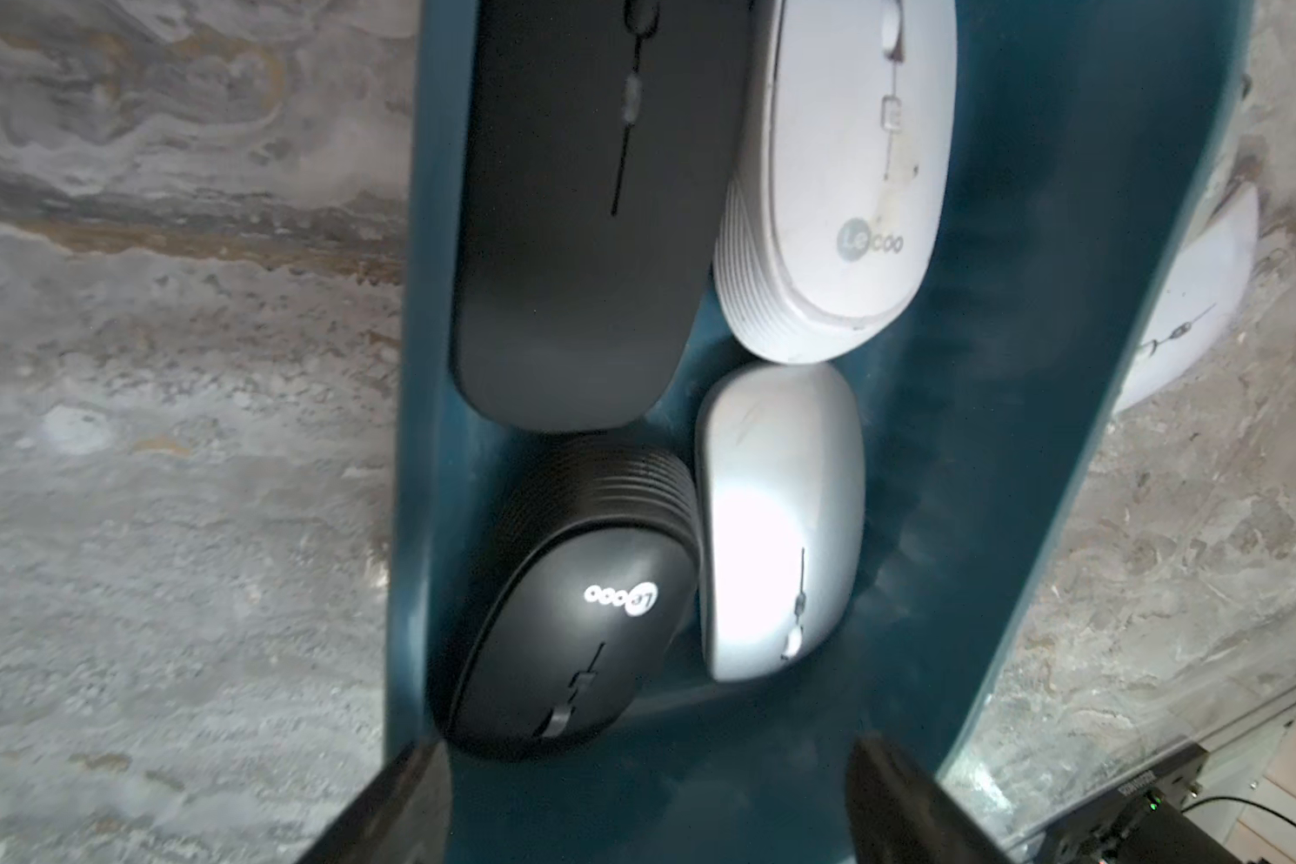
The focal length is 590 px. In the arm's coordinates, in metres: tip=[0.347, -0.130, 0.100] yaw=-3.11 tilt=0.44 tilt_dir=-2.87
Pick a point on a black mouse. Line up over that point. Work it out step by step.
Black mouse: at (584, 586)
Going straight down, the gripper lands at: (557, 576)
Error right in the picture: about 0.007 m
Error up in the picture: about -0.004 m
Picture right, in the arm's axes = (cos(yaw), sin(yaw)) = (cos(-3.11), sin(-3.11)) = (-1.000, -0.032)
Picture up, in the arm's axes = (-sin(yaw), cos(yaw)) = (0.032, -1.000)
Move = error right * picture right + error up * picture up = 0.007 * (-1.000, -0.032) + (-0.004) * (0.032, -1.000) = (-0.007, 0.004) m
Goal = tip + move = (0.347, -0.130) + (-0.007, 0.004) = (0.340, -0.126) m
Distance to move = sqrt((-0.007)^2 + 0.004^2) = 0.008 m
Already lined up (within 0.02 m)? 0.008 < 0.02, so yes
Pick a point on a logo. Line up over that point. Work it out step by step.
Logo: at (637, 601)
Going straight down, the gripper lands at: (557, 576)
Error right in the picture: about 0.021 m
Error up in the picture: about -0.012 m
Picture right, in the arm's axes = (cos(yaw), sin(yaw)) = (cos(-3.11), sin(-3.11)) = (-1.000, -0.032)
Picture up, in the arm's axes = (-sin(yaw), cos(yaw)) = (0.032, -1.000)
Move = error right * picture right + error up * picture up = 0.021 * (-1.000, -0.032) + (-0.012) * (0.032, -1.000) = (-0.021, 0.011) m
Goal = tip + move = (0.347, -0.130) + (-0.021, 0.011) = (0.326, -0.119) m
Distance to move = sqrt((-0.021)^2 + 0.011^2) = 0.024 m
Already lined up (within 0.02 m)? 0.024 >= 0.02, so no
